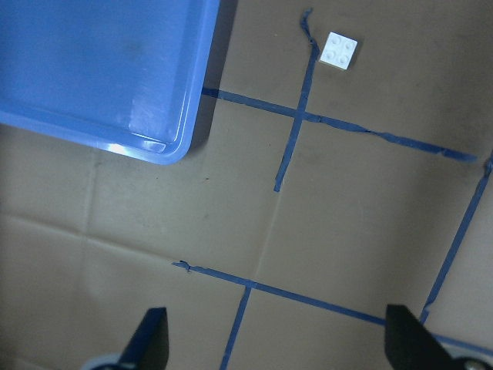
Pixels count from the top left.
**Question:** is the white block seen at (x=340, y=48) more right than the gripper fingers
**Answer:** Yes

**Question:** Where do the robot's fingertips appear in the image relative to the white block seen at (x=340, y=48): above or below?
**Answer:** Below

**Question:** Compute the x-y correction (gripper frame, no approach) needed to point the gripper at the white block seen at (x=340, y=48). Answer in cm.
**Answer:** 9.0 to the right / 18.9 up

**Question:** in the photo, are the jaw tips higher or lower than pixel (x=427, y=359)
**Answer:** Higher

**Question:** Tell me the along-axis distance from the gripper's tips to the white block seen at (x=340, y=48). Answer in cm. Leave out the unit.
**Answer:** 25.7

